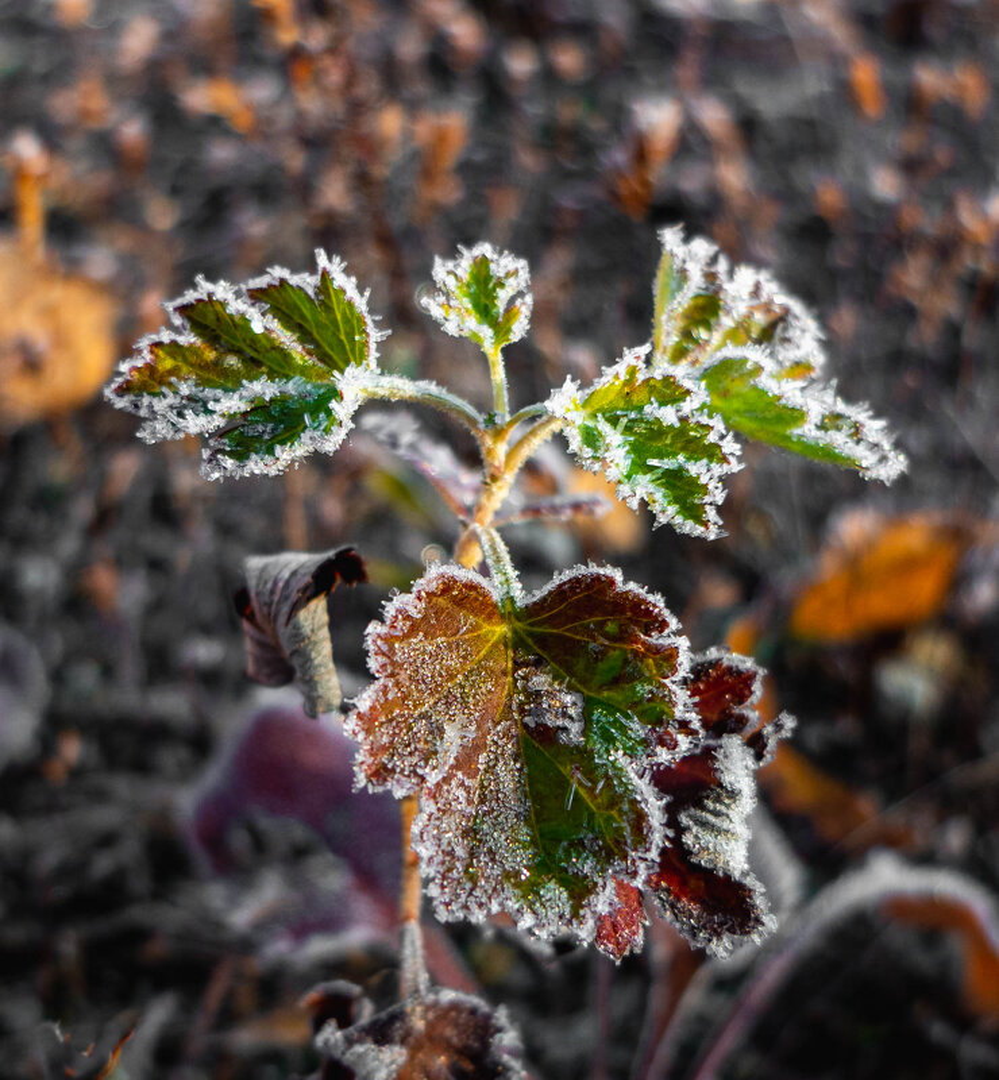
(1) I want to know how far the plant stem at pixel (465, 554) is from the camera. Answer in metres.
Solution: Approximately 0.218 metres.
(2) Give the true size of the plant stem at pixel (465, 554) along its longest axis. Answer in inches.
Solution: It measures roughly 3.2 inches.
